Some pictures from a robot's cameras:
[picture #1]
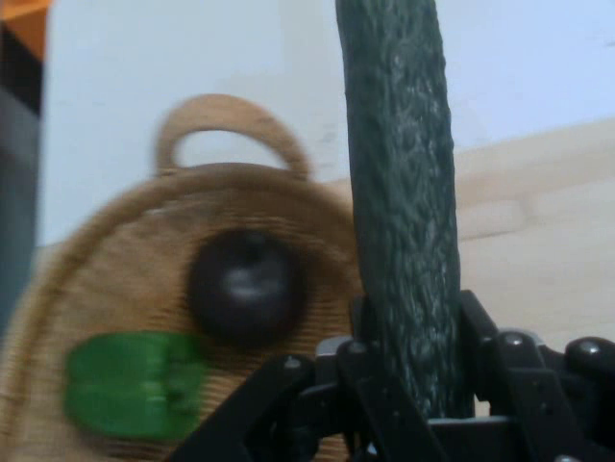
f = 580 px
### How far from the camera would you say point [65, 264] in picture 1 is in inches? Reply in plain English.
Point [65, 264] in picture 1 has a depth from the camera of 14.8 inches.

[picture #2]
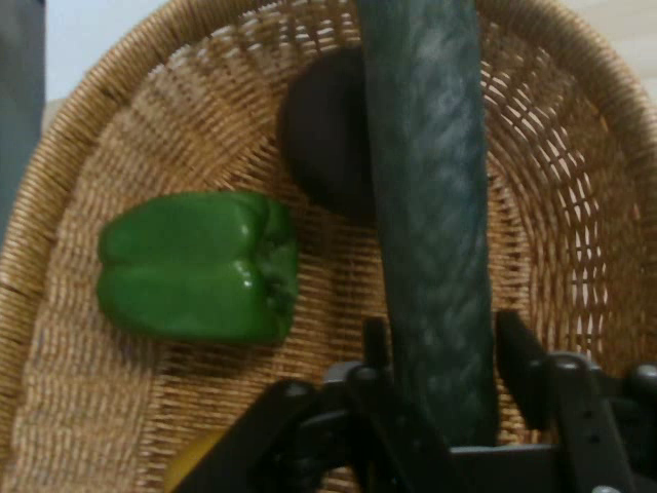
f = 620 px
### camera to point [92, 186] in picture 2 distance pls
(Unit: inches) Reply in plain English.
The camera depth at point [92, 186] in picture 2 is 11.5 inches.

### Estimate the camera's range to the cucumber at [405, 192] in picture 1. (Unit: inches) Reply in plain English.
From where the picture was taken, the cucumber at [405, 192] in picture 1 is about 6.2 inches away.

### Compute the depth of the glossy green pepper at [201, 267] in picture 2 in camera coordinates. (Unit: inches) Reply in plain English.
The glossy green pepper at [201, 267] in picture 2 has a depth from the camera of 10.0 inches.

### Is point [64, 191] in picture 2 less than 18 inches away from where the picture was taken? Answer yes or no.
Yes.

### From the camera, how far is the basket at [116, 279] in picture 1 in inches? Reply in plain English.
The basket at [116, 279] in picture 1 sits 15.1 inches from the camera.

